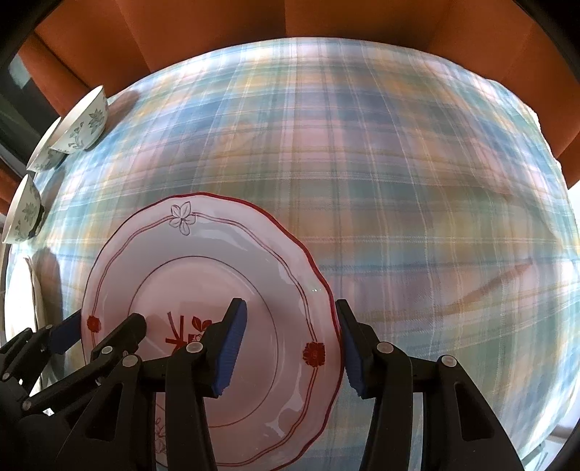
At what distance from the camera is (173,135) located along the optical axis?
0.634 feet

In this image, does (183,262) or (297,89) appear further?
(297,89)

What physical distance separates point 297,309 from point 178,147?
190 mm

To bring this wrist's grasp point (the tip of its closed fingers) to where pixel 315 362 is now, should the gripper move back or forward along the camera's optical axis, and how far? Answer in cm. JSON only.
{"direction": "back", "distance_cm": 4.1}

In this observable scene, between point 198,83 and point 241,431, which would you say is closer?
point 241,431

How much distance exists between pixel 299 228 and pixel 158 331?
0.119 metres

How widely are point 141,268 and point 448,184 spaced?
0.243 metres

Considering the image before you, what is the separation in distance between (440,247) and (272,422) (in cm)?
15.0

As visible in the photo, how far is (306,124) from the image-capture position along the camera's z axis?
0.176 m

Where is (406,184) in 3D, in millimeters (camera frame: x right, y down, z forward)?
(91, -49, 148)

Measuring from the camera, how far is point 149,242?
12.8 centimetres

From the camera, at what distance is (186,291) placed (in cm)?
13.1

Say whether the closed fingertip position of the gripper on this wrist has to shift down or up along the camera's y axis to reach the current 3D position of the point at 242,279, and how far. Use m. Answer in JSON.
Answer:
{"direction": "up", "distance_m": 0.019}

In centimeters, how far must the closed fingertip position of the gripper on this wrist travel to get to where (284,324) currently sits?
2.3

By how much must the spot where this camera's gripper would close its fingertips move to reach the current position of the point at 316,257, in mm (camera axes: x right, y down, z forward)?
(17, -31, 10)

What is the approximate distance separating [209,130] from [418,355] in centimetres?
25.4

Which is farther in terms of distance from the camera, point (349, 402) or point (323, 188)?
point (323, 188)

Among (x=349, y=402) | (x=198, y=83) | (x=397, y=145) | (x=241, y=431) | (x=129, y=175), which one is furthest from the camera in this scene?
(x=198, y=83)

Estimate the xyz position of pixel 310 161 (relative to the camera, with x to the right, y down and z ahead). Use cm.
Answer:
(1.7, -6.7, 16.3)

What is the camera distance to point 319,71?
0.206 meters

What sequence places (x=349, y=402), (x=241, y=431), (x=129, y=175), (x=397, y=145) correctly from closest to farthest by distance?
1. (x=241, y=431)
2. (x=349, y=402)
3. (x=397, y=145)
4. (x=129, y=175)

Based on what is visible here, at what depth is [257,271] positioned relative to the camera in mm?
119

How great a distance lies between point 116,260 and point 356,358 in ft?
0.512

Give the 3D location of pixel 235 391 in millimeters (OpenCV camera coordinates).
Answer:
(-30, 80, 104)

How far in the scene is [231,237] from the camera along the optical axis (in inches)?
4.84

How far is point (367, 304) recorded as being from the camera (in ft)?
0.416

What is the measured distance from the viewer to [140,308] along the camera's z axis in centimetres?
12.8
